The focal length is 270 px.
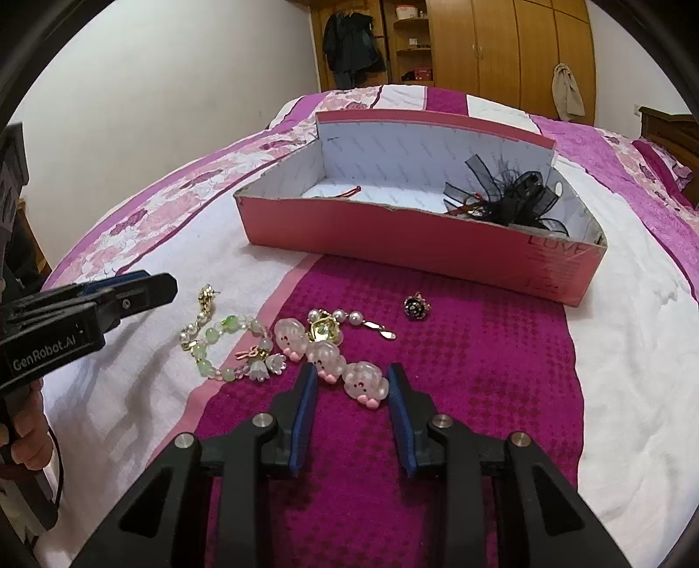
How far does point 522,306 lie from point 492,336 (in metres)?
0.037

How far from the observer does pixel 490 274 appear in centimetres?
14.9

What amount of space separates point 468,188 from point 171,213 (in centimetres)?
38.8

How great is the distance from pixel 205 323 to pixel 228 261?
0.065 metres

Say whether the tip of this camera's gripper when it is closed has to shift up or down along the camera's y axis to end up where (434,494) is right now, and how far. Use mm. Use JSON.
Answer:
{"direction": "down", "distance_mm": 33}

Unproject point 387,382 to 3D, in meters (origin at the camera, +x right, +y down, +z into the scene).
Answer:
(0.016, 0.033, 0.108)

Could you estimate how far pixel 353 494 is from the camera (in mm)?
80

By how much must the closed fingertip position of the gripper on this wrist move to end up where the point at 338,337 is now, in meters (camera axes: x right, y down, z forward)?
(-0.006, -0.020, 0.004)

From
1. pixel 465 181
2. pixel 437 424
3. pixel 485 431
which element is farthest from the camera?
pixel 465 181

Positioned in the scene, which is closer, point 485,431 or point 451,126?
point 485,431

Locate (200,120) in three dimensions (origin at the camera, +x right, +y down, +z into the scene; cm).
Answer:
(-103.7, -127.0, 132.3)

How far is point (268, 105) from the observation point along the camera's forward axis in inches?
73.35

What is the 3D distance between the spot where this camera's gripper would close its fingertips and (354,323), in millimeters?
28

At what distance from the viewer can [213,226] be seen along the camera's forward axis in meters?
0.244

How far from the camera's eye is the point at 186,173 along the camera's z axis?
1.642 feet

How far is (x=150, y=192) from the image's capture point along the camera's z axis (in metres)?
0.457

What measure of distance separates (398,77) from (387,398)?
10.315 ft

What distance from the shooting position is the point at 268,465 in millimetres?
60

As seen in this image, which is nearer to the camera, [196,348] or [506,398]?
[506,398]

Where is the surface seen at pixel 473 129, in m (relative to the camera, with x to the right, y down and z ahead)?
(0.125, -0.174, 0.206)

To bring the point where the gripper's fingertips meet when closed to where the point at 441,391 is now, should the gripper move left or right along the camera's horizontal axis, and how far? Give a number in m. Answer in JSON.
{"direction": "right", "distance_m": 0.039}

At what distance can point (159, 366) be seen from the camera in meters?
0.126

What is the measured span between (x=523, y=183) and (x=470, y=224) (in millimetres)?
51

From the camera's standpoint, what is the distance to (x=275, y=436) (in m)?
0.070

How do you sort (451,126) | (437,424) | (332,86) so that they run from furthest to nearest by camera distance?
(332,86) > (451,126) > (437,424)

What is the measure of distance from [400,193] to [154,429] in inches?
11.08

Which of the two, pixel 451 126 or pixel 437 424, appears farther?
pixel 451 126
